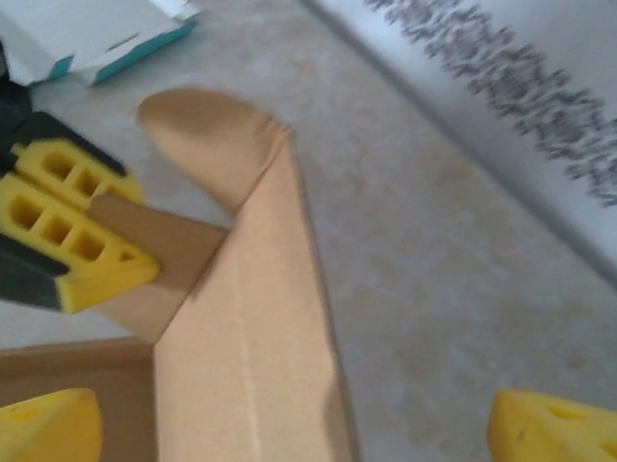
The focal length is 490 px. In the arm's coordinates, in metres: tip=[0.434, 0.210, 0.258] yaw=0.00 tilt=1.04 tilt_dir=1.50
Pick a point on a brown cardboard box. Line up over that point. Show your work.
Brown cardboard box: pixel (225, 410)
Where the gripper would land: (279, 448)
Error right in the image ≈ -0.015 m
Error up in the image ≈ 0.020 m
Image right, in the arm's axes = (cos(yaw), sin(yaw)) = (cos(0.00), sin(0.00)) = (1.000, 0.000)
Image up, in the arm's axes = (-sin(yaw), cos(yaw)) = (0.000, 1.000)
Move = error right * image right + error up * image up = -0.015 * (1.000, 0.000) + 0.020 * (0.000, 1.000) = (-0.015, 0.020) m
Goal = tip + move = (0.434, 0.210) + (-0.015, 0.020) = (0.419, 0.230) m
Distance to move = sqrt((-0.015)^2 + 0.020^2) = 0.025 m
Lined up before the move (within 0.02 m)? 0.025 >= 0.02, so no
